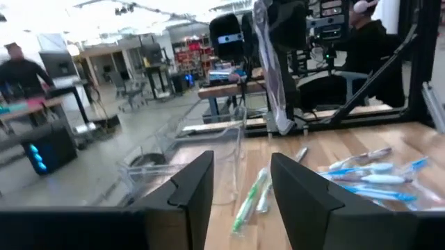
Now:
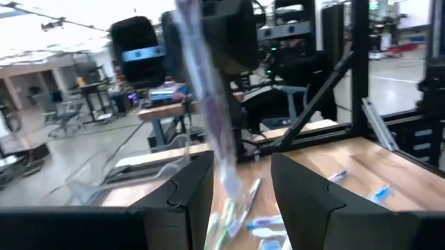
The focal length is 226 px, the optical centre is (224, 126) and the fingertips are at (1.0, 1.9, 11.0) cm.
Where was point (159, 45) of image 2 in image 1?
[241, 32]
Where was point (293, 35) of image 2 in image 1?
[332, 25]
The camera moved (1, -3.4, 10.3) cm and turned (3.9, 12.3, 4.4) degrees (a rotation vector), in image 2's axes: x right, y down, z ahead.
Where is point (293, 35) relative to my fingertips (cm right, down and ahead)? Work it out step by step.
Same point in image 1: (332, 25)
Lens distortion: too large to triangulate
Estimated depth: about 20.1 cm
Right of the camera = (x - centre x) * depth / focal length = (293 - 224) * 20.1 / 226 = 6.1 cm
Down from the camera = (y - centre y) * depth / focal length = (35 - 126) * 20.1 / 226 = -8.1 cm
From the fingertips = (right, down, depth) - fingertips = (6.1, -8.1, 20.1) - (1.0, 1.9, 11.0) = (5.1, -10.0, 9.1) cm
Would the fingertips close on that exact spot? no
